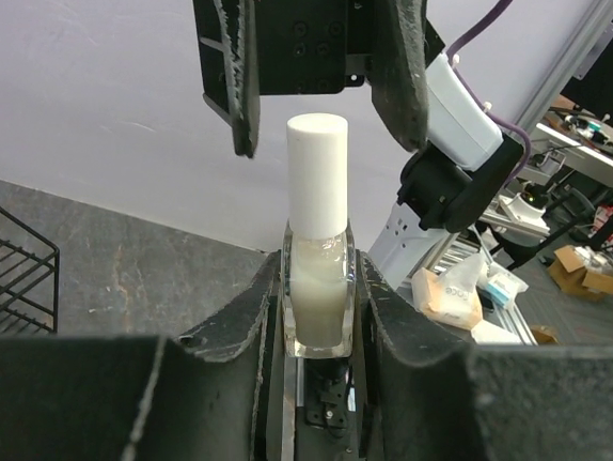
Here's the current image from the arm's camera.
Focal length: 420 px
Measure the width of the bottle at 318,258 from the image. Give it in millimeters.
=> Around 19 millimeters
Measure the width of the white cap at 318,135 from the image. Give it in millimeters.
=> Around 15 millimeters
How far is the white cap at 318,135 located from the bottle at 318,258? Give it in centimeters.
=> Around 3 centimeters
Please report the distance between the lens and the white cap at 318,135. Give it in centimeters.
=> Around 10 centimeters
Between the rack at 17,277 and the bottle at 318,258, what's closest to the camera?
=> The bottle
